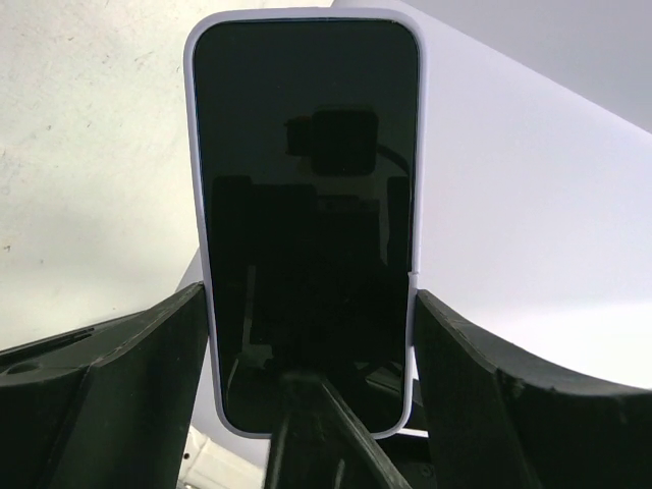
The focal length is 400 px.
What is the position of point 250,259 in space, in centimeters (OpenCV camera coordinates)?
(-2.5, 0.3, 13.7)

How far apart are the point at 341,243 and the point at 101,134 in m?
0.303

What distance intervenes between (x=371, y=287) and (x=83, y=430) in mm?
93

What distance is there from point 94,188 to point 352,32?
13.29 inches

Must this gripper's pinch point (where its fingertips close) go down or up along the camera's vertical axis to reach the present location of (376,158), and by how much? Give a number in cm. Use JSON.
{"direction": "up", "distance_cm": 4.6}

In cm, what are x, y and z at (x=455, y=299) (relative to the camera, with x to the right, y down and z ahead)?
(26.3, 10.0, 79.8)

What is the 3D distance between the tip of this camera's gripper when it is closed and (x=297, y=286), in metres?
0.011

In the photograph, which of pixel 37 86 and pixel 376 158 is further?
pixel 37 86

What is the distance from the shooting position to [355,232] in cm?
13.6

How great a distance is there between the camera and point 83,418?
0.231 feet

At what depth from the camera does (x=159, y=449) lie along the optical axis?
102mm

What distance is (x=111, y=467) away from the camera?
8.1 centimetres

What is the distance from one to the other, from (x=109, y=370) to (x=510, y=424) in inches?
2.96

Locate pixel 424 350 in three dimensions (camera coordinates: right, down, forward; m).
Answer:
(0.032, 0.032, 0.126)

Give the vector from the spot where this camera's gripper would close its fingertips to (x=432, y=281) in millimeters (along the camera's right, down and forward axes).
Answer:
(221, 48, 647)

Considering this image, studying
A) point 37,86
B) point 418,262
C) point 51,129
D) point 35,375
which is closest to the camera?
point 35,375

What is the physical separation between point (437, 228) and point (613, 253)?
349 millimetres

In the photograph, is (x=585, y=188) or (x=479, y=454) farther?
(x=585, y=188)

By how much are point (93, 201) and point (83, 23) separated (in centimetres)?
16.3

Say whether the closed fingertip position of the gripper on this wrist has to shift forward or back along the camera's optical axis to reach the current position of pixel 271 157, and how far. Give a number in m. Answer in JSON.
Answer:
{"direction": "back", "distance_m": 0.021}

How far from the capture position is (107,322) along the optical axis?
1.753 ft

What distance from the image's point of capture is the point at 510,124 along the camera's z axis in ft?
2.529

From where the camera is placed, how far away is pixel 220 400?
15.0 centimetres

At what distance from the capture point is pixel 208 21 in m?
0.117

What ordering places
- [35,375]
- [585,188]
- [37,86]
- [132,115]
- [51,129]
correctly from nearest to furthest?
[35,375] → [37,86] → [51,129] → [132,115] → [585,188]

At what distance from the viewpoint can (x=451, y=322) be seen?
10.6cm

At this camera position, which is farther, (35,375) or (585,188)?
(585,188)
